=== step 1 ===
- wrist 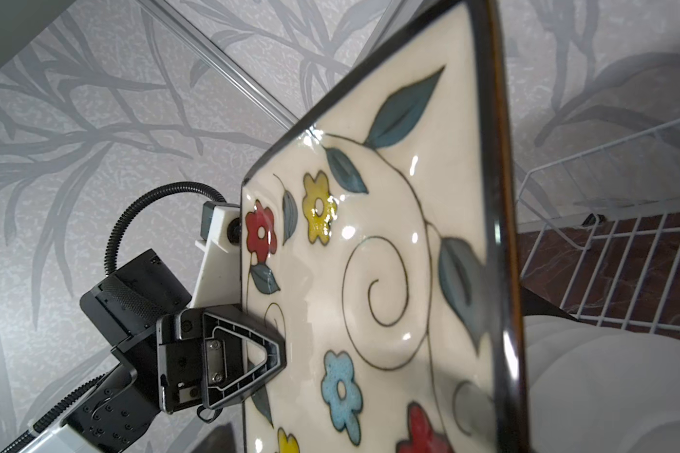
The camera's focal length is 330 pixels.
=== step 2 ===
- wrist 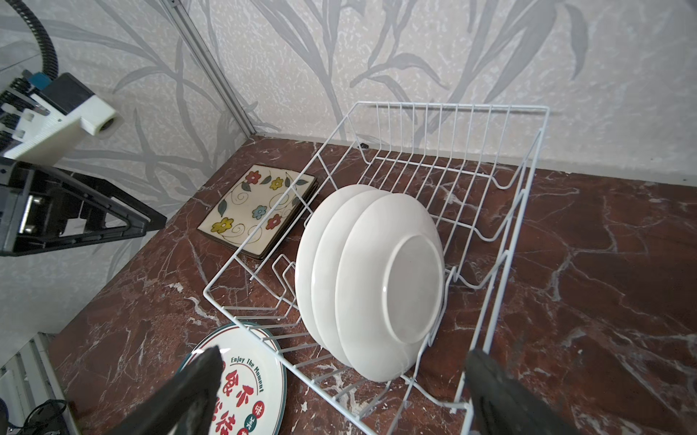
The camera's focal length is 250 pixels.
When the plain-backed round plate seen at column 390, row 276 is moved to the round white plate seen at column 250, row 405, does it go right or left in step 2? left
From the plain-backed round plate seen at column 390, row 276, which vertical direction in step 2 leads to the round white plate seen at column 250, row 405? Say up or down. down
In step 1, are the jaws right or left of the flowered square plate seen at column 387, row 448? left
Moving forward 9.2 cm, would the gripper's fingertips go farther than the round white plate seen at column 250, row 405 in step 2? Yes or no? no
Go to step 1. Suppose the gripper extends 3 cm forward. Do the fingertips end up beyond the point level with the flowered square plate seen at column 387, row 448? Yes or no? yes
